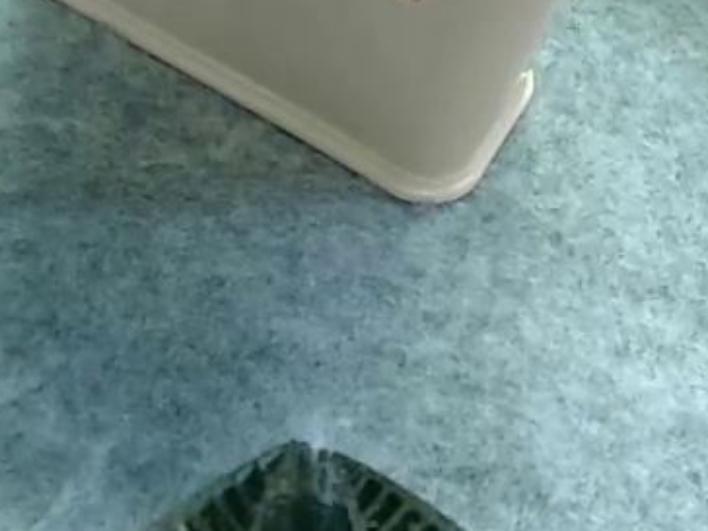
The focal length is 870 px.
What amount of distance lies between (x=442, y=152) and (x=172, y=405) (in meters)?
0.09

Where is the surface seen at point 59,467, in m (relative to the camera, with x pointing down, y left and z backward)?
(0.040, 0.058, -0.173)

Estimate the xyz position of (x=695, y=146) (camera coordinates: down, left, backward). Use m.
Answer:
(-0.036, -0.105, -0.270)

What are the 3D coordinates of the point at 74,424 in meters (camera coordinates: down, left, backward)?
(0.033, 0.057, -0.179)

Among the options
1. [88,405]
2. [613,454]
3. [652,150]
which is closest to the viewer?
[88,405]

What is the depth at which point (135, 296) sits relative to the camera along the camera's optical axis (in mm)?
198

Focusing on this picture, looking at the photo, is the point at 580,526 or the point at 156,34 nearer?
the point at 580,526

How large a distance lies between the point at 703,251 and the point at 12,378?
183 mm

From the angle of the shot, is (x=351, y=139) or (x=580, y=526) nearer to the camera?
(x=580, y=526)

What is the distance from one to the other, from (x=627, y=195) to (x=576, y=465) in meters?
0.09

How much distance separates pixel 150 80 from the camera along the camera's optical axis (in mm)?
235

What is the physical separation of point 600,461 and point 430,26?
107 mm

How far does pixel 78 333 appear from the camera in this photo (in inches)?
7.47

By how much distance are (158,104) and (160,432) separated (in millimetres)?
92

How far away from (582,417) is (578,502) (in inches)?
0.84

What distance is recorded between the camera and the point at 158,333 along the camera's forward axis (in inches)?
7.63

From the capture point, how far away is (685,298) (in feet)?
0.77

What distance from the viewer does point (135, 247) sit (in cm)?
20.5

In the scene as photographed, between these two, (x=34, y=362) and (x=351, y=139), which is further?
(x=351, y=139)

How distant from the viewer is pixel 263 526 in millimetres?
109

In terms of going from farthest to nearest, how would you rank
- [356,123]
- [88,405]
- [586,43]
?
1. [586,43]
2. [356,123]
3. [88,405]

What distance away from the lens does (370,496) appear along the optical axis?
0.12 metres

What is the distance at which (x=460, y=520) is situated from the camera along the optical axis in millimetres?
186
